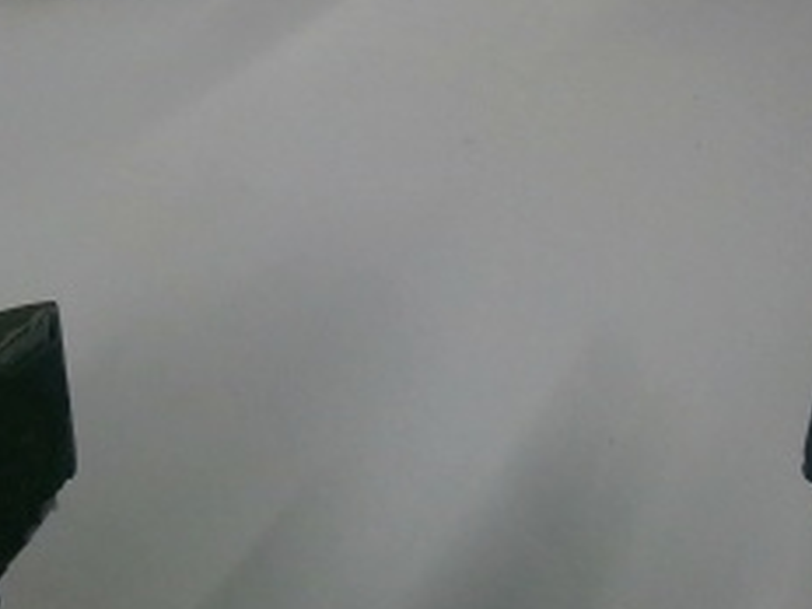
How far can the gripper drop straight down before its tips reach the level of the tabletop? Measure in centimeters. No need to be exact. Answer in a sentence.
To bring its tips level with the tabletop, the hand must descend 4 centimetres.
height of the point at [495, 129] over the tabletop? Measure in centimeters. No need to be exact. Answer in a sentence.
Relative to the tabletop, the height of the point at [495, 129] is 0 centimetres.
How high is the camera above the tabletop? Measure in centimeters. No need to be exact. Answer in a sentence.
The camera is 13 centimetres above the tabletop.
